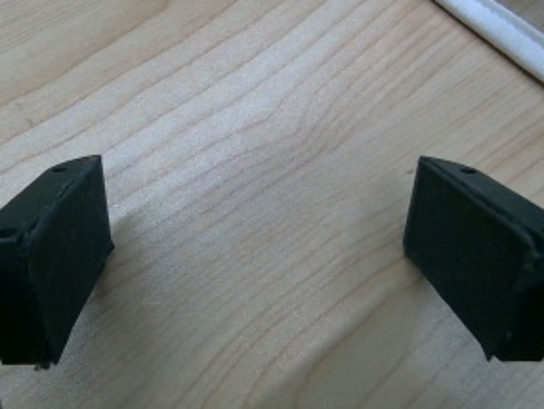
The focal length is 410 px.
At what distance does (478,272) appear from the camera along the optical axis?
73 millimetres

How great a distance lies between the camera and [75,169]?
3.18 inches

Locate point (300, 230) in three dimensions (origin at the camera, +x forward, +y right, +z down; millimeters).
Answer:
(103, 7, 6)

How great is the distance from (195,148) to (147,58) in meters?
0.035

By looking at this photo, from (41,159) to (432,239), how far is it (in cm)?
9.6

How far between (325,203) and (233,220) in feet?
0.078

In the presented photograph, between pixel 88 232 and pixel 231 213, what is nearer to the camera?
pixel 88 232

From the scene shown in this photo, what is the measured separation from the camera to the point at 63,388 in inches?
3.28

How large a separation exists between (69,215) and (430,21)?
0.408 feet

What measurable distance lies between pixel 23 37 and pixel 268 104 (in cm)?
7.8

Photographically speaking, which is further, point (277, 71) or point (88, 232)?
point (277, 71)

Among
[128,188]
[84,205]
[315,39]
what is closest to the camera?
[84,205]

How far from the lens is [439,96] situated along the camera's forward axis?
4.91 inches

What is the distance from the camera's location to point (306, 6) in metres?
0.134

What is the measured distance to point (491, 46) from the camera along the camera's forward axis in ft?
0.441

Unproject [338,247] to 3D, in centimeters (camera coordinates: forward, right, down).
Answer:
(10.3, 1.6, 1.0)

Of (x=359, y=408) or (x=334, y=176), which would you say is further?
(x=334, y=176)

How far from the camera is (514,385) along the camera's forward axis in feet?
0.310

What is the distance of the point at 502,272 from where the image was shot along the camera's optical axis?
67mm

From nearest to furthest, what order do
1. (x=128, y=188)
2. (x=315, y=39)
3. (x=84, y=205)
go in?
(x=84, y=205) < (x=128, y=188) < (x=315, y=39)

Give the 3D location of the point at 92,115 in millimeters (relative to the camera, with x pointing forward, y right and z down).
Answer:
(110, -50, -25)

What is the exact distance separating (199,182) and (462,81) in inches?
3.33

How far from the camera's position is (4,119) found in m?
0.106
